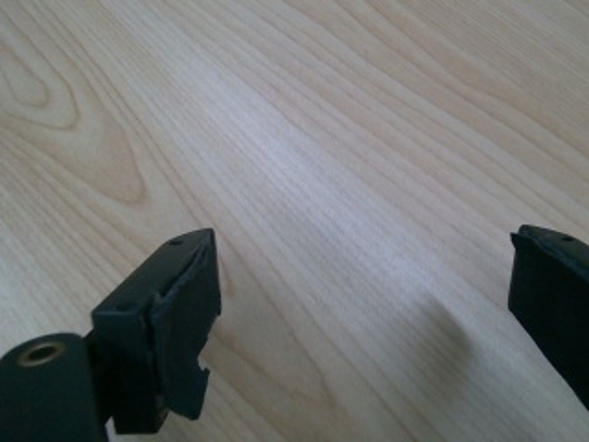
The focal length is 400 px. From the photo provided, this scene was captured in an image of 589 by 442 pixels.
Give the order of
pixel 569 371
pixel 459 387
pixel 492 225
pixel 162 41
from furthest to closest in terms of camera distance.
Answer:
pixel 162 41, pixel 492 225, pixel 459 387, pixel 569 371

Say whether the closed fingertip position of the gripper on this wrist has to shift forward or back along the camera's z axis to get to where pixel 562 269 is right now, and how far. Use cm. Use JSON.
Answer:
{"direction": "back", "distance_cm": 3.9}

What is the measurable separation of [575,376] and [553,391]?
5.3 cm

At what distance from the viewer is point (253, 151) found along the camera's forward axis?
5.52 inches

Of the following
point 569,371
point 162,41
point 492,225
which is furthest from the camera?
point 162,41

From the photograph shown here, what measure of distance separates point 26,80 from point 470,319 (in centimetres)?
17.0

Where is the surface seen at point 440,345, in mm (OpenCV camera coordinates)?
(44, 37, 117)

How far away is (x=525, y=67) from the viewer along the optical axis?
16.6 centimetres

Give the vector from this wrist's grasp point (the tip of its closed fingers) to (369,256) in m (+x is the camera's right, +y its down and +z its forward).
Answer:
(0.004, 0.005, 0.016)

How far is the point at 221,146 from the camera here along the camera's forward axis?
5.53 inches

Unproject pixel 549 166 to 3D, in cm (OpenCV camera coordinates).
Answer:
(9.8, -2.1, 14.4)

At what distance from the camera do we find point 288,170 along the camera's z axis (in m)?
0.138

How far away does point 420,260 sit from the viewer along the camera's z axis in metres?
0.127

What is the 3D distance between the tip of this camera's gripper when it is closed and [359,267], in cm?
1.7

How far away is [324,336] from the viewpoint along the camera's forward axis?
11.7 cm

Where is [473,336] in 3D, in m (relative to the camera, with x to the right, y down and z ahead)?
(0.055, 0.035, 0.118)

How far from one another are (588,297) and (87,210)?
132 mm

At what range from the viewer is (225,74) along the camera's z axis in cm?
15.3

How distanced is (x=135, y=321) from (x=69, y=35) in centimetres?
14.2

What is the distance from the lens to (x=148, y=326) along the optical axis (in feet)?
0.207

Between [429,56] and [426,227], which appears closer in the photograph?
[426,227]

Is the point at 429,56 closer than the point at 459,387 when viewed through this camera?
No

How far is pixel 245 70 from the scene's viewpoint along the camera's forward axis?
155mm

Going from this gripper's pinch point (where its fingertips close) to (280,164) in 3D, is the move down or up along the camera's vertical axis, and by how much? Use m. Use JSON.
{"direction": "up", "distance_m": 0.026}

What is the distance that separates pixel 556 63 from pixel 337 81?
0.103m

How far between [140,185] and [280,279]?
55 mm

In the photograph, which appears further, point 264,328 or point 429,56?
point 429,56
